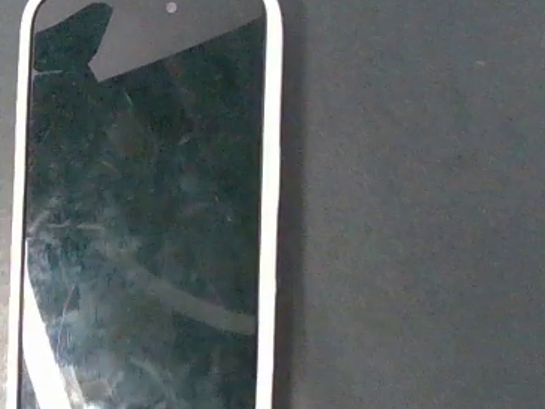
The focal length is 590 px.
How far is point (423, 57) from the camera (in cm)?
16.3
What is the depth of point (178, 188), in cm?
16.3
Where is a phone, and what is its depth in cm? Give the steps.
Pixel: (151, 70)
Edges: (12, 239), (274, 248)
Size in pixels = sqrt((274 - 12)^2 + (248 - 239)^2) = 262 px
Real size: about 7.6 cm
Depth = focal length * real size / size in pixels = 590 * 7.6 / 262 = 17.1 cm
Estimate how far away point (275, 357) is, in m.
0.17
